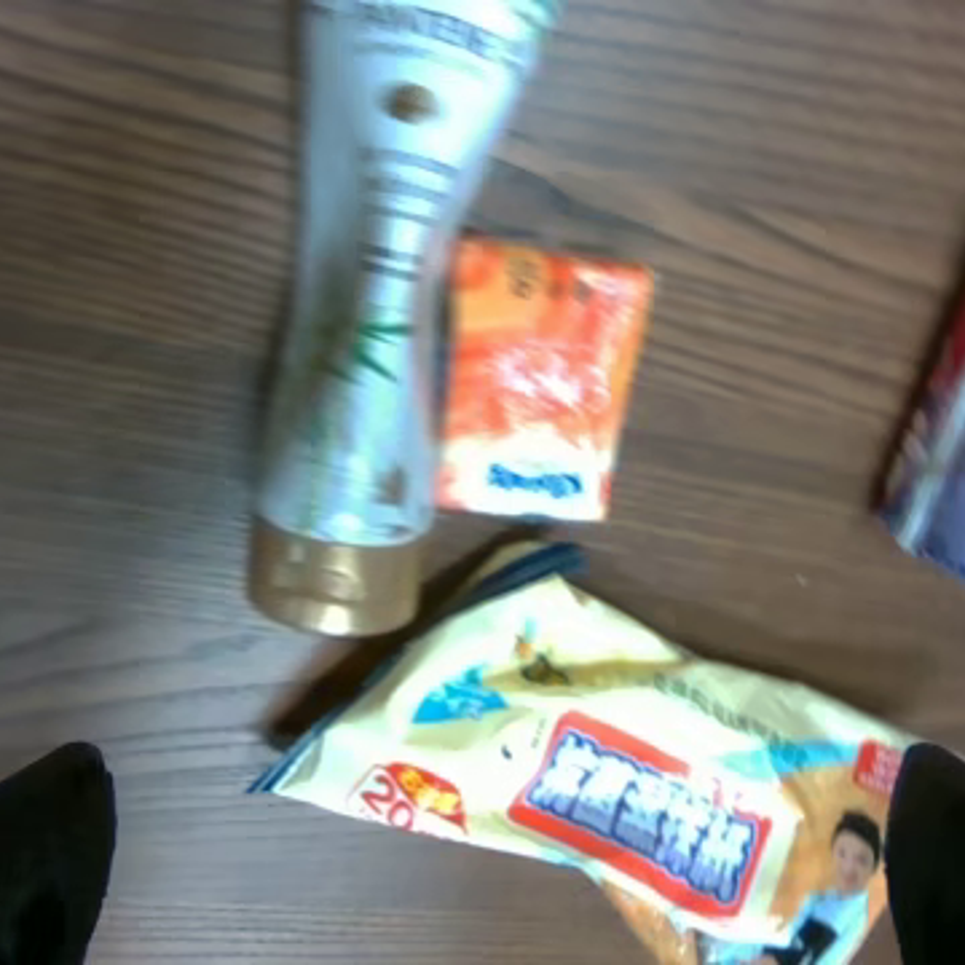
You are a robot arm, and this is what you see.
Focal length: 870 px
Q: With respect to the picture, does the Pantene tube head down or up to reach the snack bag at pixel (550, 309)?
A: down
Q: Seen in this image, does the gripper lie right or left of the Pantene tube?
A: right
Q: Is the snack bag at pixel (550, 309) left or right of the fingertips from this viewpoint?
A: right
